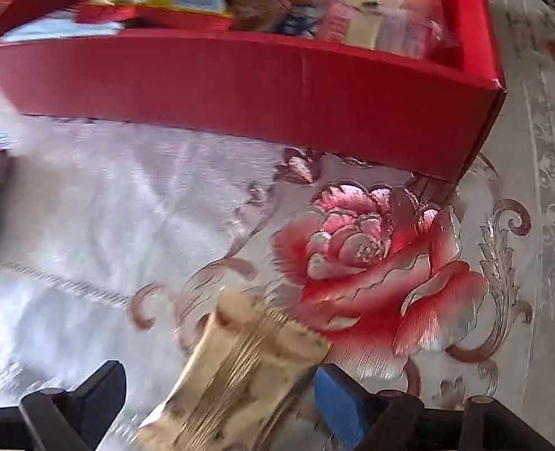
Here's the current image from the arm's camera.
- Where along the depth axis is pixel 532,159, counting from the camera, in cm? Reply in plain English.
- From the viewpoint of this photo, pixel 532,159 is 20.4 cm away.
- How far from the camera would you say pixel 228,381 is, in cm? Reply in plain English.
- The estimated depth of pixel 228,381 from the camera is 13.3 cm.
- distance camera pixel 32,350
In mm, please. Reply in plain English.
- The distance from the camera to pixel 32,350 is 172 mm.
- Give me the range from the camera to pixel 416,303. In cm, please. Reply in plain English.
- In this image, the depth of pixel 416,303 is roughly 17.5 cm.
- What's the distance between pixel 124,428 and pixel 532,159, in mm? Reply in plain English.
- The actual distance between pixel 124,428 and pixel 532,159 is close to 250 mm.
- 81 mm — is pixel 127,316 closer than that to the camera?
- No
